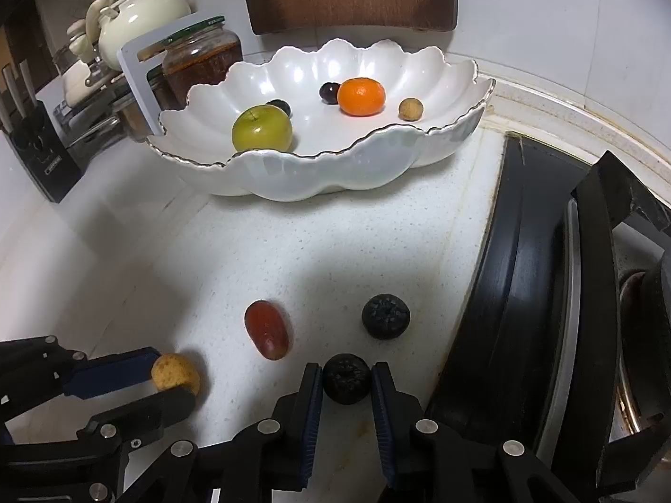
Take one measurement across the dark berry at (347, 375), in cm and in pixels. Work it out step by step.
True size ≈ 2.2 cm
Edge pixels: (347, 353), (347, 405)
Size in the image = 405 - 353 = 52 px
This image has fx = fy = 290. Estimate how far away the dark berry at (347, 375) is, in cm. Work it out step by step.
Depth = focal length × true size / size in the image = 290 × 2.2 / 52 = 12.3 cm
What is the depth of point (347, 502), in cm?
10.0
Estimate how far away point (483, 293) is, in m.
0.140
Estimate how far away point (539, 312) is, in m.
0.130
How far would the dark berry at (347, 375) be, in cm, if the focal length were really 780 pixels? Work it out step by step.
Depth = focal length × true size / size in the image = 780 × 2.2 / 52 = 33.0 cm
